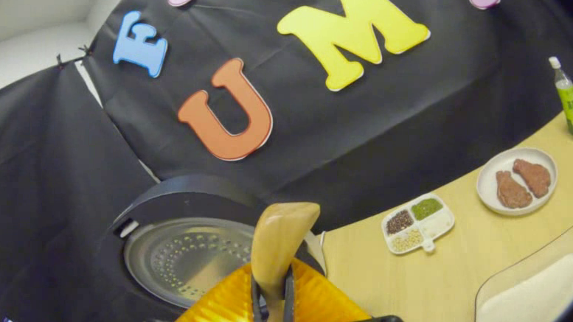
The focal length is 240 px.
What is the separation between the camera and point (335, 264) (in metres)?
0.543

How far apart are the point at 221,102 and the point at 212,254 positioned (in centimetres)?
60.8

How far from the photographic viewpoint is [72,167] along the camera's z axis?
0.609 m

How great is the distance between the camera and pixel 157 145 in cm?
79.0

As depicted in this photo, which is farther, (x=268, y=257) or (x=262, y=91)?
(x=262, y=91)

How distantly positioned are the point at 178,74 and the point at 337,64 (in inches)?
20.43

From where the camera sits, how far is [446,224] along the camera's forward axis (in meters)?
0.414

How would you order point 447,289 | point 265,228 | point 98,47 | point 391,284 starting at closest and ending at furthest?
point 265,228 → point 447,289 → point 391,284 → point 98,47

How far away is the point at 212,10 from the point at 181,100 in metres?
0.371

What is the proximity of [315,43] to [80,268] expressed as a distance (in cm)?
112.1

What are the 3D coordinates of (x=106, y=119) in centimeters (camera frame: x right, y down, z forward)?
(-73.7, -20.9, 75.8)

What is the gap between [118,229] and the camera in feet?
0.498

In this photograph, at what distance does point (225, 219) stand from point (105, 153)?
0.855m

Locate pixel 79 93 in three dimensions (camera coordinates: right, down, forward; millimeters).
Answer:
(-897, -354, 699)

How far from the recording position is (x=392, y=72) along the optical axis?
0.546 meters

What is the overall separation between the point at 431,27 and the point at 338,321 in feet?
2.364

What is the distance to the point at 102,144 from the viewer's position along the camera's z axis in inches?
28.25

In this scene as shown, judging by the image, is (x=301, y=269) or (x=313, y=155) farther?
(x=313, y=155)

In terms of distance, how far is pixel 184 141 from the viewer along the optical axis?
777mm

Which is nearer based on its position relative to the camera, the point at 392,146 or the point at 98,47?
the point at 392,146

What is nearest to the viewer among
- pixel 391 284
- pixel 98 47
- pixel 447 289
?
pixel 447 289

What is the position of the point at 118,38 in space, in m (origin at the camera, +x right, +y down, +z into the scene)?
(-0.682, -0.599, 0.673)

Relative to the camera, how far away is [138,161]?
79.5cm
